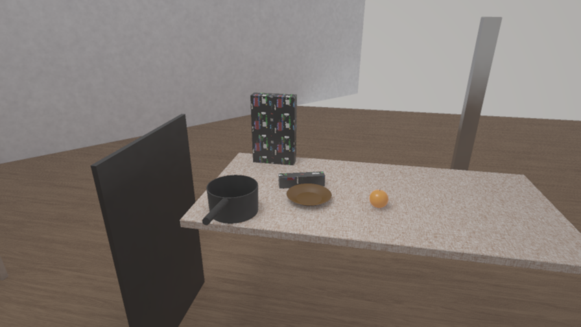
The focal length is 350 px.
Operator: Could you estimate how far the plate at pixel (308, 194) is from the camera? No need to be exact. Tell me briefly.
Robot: Close to 131 centimeters.
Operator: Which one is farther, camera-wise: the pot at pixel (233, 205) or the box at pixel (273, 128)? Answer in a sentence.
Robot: My answer is the box.
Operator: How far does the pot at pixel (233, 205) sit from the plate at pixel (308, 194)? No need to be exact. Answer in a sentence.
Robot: That's roughly 32 centimeters.
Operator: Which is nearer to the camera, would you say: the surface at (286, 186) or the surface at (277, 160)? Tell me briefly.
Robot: The surface at (286, 186).
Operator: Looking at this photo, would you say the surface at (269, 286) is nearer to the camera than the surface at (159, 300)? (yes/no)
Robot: No
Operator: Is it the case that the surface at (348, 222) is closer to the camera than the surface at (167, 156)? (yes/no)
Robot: Yes
